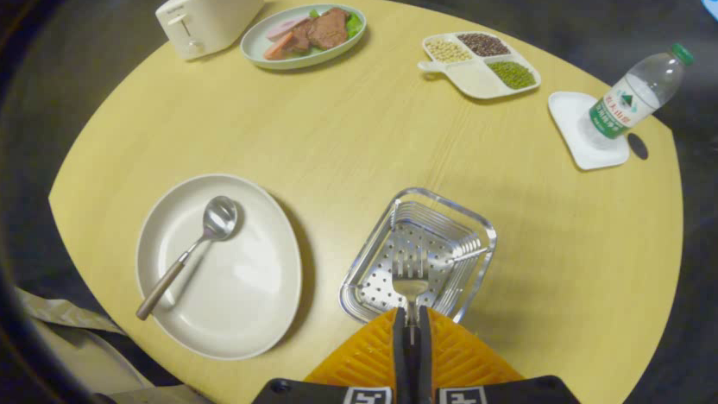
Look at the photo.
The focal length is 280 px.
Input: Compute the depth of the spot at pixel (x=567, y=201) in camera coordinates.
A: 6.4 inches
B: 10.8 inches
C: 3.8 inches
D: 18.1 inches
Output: B
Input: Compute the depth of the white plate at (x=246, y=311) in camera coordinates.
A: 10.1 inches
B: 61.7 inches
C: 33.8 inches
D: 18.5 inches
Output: A
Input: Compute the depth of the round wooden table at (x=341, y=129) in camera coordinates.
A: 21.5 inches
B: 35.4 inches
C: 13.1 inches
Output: C
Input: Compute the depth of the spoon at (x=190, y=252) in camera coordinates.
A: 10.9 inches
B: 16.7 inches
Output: A
